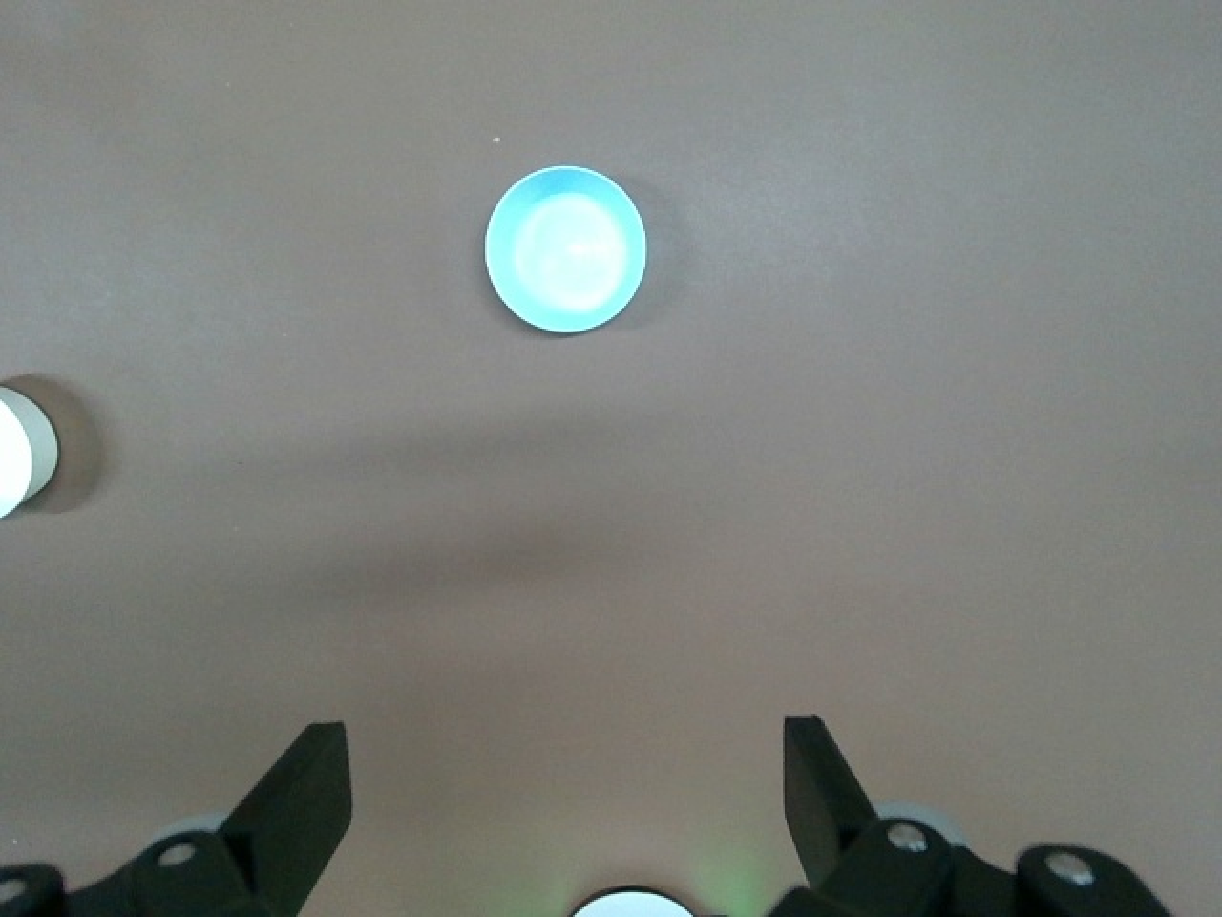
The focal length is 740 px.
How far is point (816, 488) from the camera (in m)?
0.625
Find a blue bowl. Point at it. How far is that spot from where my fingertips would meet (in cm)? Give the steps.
Where the fingertips would meet: pixel (567, 730), depth ≈ 16.4 cm
Blue bowl: pixel (566, 251), depth ≈ 58.7 cm
Ahead = object depth − fingertip depth = 58.7 − 16.4 = 42.3 cm
Right of the fingertips ≈ -2.9 cm
Down from the fingertips ≈ -22.7 cm
Straight-line distance = √(ahead² + right² + down²) = √(42.3² + (-2.9)² + (-22.7)²) = 48.1 cm
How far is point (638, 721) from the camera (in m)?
0.666
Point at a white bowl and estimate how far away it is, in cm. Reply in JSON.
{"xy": [20, 451], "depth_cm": 57.2}
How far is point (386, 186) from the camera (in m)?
0.587
